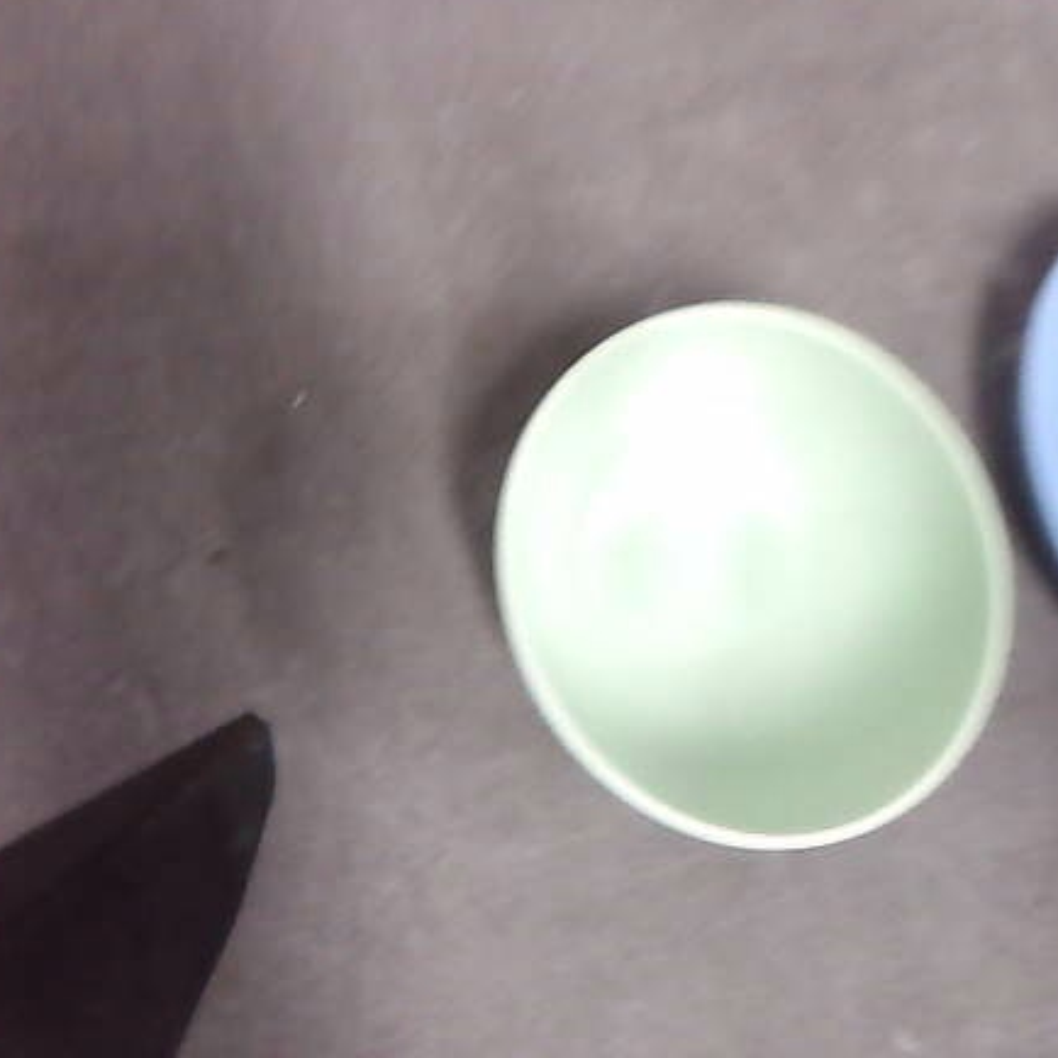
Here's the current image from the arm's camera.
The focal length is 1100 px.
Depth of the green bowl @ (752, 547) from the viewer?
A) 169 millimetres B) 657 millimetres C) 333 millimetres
C) 333 millimetres
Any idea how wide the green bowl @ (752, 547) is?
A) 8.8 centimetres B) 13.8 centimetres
B) 13.8 centimetres
